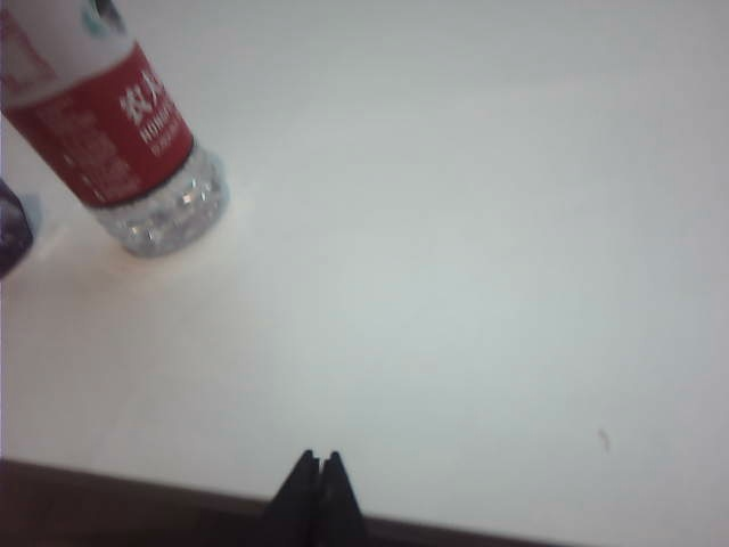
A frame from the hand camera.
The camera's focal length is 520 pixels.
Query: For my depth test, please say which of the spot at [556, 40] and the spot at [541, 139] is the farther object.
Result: The spot at [556, 40], by depth.
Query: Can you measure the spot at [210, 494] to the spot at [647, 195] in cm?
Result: Approximately 20.0 centimetres.
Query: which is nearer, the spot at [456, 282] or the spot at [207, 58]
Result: The spot at [456, 282] is closest.
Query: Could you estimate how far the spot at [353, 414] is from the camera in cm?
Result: That's 18.3 centimetres.
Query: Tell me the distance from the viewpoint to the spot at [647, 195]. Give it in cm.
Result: Somewhere near 20.8 centimetres.
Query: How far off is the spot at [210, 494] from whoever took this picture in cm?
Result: It's about 18.0 centimetres away.
